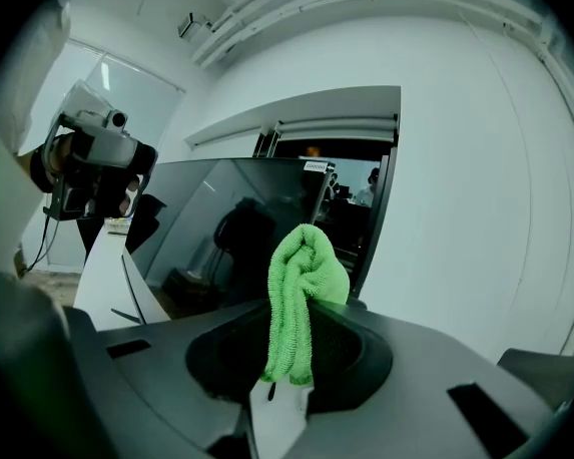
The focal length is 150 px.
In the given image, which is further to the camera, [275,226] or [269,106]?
[269,106]

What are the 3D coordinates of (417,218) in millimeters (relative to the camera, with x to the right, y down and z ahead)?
(361, -28, 338)

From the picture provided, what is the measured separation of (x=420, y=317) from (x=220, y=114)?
1724 mm

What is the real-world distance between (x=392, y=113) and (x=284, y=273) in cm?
85.2

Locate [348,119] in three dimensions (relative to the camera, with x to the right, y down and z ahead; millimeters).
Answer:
(315, -575, 650)

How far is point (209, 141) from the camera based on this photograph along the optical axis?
1.40 metres

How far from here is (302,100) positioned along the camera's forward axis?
2.109 feet

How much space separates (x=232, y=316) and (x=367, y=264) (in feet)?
2.25

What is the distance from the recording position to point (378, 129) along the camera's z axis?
0.59 metres

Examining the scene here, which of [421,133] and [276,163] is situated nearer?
[276,163]

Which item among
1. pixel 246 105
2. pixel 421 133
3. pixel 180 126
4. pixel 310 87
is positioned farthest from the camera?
pixel 180 126

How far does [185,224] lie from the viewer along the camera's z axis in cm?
21.2

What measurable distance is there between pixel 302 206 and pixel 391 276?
389 mm

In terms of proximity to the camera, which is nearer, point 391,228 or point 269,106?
point 391,228

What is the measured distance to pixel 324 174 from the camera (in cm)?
13.2

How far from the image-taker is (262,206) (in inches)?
6.05

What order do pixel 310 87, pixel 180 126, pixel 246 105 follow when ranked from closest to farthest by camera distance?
pixel 310 87 < pixel 246 105 < pixel 180 126

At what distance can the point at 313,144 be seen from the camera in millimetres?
851

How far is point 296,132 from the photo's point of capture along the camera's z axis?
0.86 metres

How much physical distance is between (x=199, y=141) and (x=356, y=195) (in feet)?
5.98

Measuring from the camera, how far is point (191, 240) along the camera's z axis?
19.5cm

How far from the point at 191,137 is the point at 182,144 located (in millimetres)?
227

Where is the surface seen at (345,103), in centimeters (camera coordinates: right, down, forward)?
(27.4, -60.8, 57.1)
